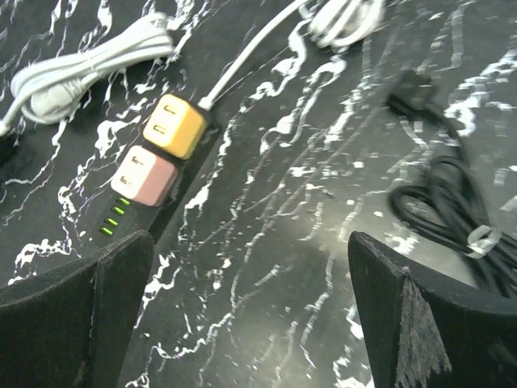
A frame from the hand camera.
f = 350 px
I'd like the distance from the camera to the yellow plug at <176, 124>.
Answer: 0.276 m.
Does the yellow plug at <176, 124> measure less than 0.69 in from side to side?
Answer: No.
